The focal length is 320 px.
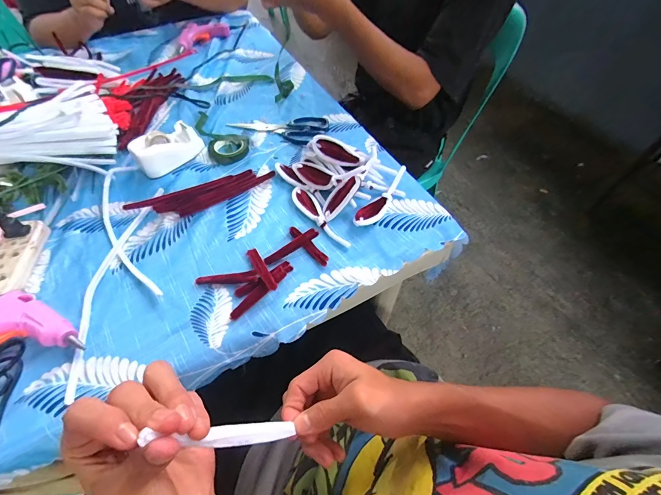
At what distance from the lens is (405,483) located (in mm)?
318

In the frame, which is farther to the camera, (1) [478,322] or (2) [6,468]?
(1) [478,322]

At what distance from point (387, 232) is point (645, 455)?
0.305 metres

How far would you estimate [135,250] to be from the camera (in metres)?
0.411

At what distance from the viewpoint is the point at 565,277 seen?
1153mm

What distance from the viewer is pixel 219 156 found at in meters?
0.516

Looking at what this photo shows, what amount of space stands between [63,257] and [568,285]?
1.407m

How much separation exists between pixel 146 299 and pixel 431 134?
0.787 m

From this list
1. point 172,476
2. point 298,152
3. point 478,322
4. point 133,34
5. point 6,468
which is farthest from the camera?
point 478,322

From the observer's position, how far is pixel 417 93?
24.21 inches

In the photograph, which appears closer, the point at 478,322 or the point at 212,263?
the point at 212,263

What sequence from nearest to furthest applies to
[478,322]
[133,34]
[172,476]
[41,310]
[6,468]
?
[172,476] → [6,468] → [41,310] → [133,34] → [478,322]

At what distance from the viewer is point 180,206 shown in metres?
0.434

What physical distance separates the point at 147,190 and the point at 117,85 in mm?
330

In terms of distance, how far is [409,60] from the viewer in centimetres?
56.4

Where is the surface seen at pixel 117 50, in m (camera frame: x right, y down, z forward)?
(-0.508, -0.471, 0.761)

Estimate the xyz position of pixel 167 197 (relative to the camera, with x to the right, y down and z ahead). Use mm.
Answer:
(-220, -67, 428)

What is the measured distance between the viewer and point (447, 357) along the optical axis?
1.006 m

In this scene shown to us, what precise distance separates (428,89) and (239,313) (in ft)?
1.787

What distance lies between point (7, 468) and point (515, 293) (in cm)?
128.3

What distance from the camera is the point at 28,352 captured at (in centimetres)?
32.8

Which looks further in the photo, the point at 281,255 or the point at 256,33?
the point at 256,33

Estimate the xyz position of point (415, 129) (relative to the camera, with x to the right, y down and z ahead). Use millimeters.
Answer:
(214, -297, 800)
